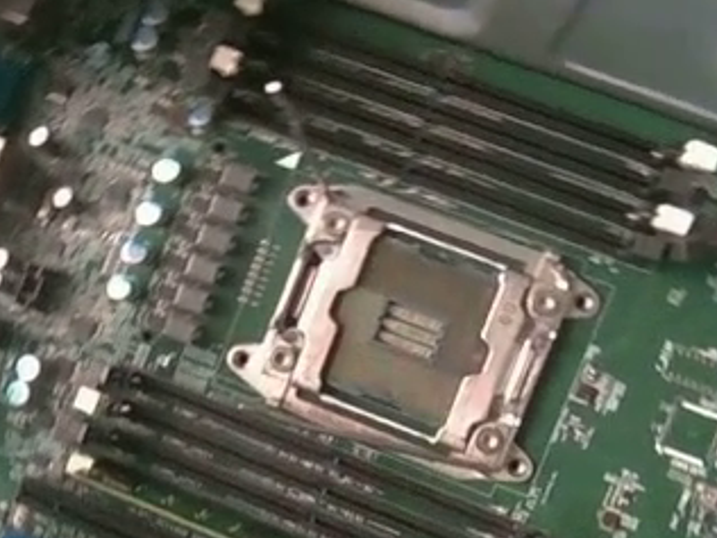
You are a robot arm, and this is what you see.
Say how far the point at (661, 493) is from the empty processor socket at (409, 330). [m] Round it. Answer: Looks like 0.09 meters.
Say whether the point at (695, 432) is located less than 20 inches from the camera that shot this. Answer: yes
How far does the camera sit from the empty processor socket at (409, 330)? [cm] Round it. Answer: Looks like 29 centimeters.
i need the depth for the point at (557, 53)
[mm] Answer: Estimated at 287 millimeters.
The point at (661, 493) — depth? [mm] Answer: Estimated at 288 millimeters.
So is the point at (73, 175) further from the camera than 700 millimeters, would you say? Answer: no
